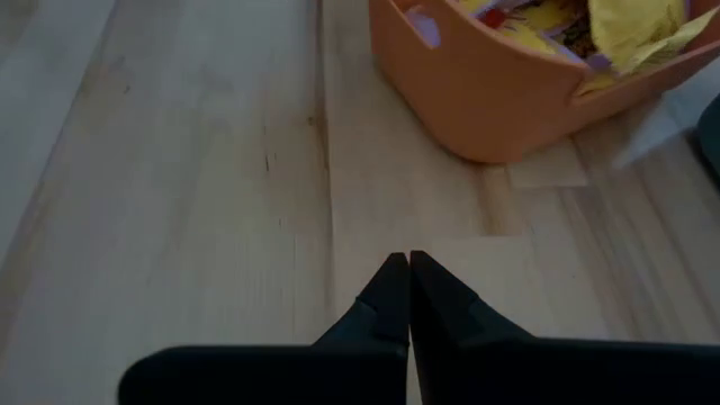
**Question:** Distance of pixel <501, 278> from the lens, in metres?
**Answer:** 0.162

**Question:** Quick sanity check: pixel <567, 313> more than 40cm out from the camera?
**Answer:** No.

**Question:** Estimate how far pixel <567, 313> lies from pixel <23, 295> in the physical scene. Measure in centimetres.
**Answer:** 22.6

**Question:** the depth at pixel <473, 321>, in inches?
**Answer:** 2.5

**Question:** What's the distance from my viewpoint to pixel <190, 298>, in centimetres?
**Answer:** 15.0

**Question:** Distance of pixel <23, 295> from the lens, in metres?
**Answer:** 0.147

